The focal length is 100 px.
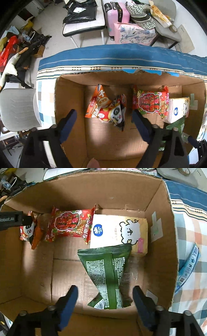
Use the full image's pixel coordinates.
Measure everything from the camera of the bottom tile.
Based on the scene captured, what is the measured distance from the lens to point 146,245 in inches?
6.08

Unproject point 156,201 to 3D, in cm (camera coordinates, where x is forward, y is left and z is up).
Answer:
(13.9, -8.5, 8.3)

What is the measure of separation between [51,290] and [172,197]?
380 millimetres

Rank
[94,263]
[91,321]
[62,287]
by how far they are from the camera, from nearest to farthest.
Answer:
[94,263] → [91,321] → [62,287]

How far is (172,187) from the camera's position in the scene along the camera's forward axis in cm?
20.5

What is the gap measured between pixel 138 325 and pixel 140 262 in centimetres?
12.8

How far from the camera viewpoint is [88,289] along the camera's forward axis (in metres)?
0.20

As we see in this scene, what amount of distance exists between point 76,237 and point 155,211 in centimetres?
16.3

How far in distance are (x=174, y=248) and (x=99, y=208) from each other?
0.17 meters

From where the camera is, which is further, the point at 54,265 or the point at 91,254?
the point at 54,265

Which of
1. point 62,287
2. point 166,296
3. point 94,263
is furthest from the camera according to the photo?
point 62,287

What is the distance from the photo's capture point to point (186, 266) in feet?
0.58

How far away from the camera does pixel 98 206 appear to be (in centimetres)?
20.9

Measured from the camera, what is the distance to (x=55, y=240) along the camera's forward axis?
0.733 feet

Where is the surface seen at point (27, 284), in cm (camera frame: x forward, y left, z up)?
(22.0, 21.1, -8.3)

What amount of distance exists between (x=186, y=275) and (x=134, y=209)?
182mm

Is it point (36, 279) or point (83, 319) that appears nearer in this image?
point (83, 319)

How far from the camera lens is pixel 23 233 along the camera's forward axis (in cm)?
17.8

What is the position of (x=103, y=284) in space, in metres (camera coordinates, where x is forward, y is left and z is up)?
(0.142, 0.000, -0.045)

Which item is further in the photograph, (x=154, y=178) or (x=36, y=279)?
(x=36, y=279)

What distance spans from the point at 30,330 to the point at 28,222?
0.564 feet

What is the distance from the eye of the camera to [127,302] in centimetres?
18.3

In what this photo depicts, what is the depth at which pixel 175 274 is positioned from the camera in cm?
9.1
